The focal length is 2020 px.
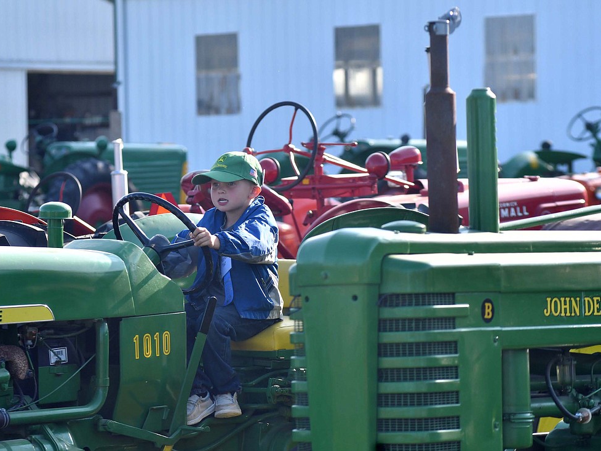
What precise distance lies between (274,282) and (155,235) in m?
0.53

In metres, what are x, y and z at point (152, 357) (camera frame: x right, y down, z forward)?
(-0.56, 0.50, 7.70)

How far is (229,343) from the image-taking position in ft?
26.8

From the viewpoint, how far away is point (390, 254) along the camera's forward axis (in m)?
5.84

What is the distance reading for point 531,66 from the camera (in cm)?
3555

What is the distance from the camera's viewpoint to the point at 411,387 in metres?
5.77

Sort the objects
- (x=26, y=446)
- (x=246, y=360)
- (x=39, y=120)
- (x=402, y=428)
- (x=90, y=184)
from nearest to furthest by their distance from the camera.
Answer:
(x=402, y=428)
(x=26, y=446)
(x=246, y=360)
(x=90, y=184)
(x=39, y=120)

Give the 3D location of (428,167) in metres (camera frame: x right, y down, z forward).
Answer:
(0.39, -0.18, 6.23)

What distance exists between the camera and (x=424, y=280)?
579 cm

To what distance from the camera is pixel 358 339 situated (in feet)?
18.9

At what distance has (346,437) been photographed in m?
5.80

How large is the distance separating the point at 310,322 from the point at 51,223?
2134mm

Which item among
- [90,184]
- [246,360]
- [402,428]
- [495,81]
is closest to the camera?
[402,428]

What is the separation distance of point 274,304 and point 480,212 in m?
2.12

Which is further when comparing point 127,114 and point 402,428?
point 127,114

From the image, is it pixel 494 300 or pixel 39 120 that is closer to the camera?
pixel 494 300

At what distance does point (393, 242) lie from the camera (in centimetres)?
585

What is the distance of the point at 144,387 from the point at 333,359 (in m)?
2.02

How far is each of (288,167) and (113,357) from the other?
17.6m

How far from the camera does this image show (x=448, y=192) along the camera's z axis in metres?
6.22

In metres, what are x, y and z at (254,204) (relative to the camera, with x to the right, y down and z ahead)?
(-0.19, -0.09, 8.50)

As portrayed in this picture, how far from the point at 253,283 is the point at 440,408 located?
2587 mm

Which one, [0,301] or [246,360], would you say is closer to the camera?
[0,301]
